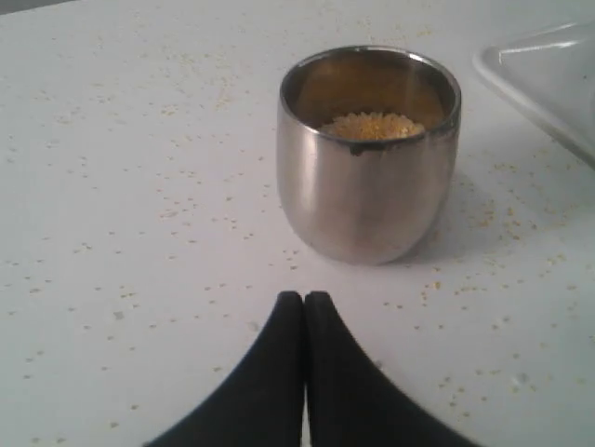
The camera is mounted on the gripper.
In the gripper's own coordinates, how far up or down is the white plastic tray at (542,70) from its approach axis in inches?
=> Up by 1.8 inches.
How should I move, left or right, to get my gripper in line with the white plastic tray?
=> Right.
please estimate depth for the white plastic tray
Answer in inches.
=> 12.3 inches.
